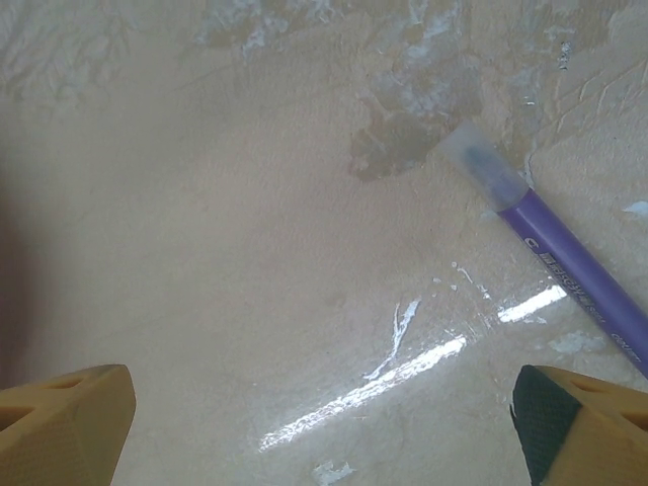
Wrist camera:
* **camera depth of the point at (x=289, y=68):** 16.2cm
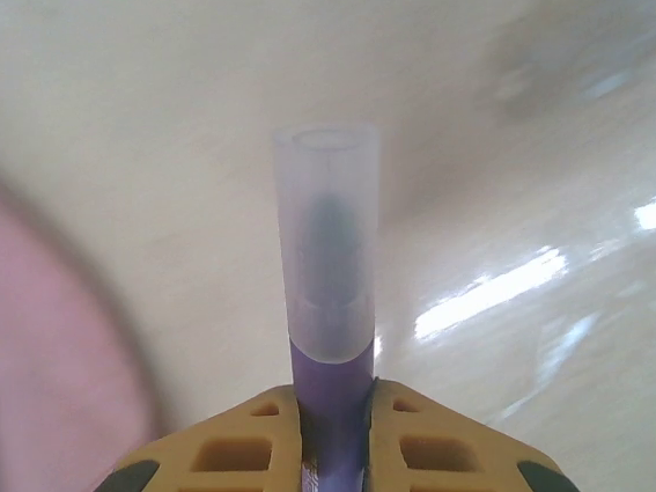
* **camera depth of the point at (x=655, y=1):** 8.5cm
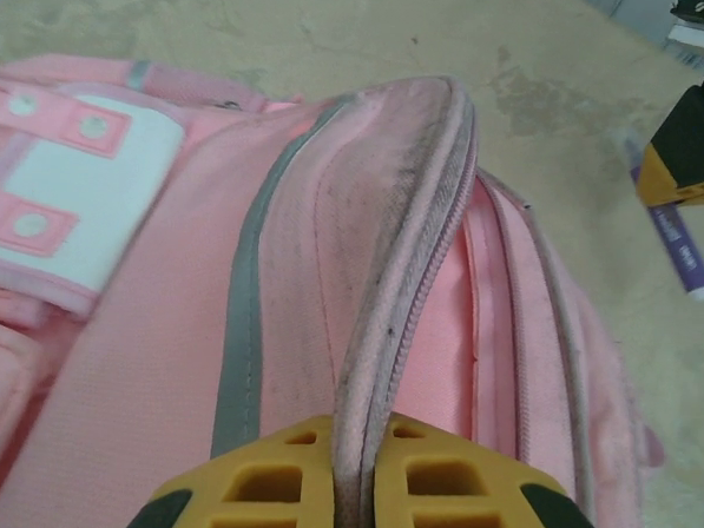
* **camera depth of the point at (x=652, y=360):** 30.5cm
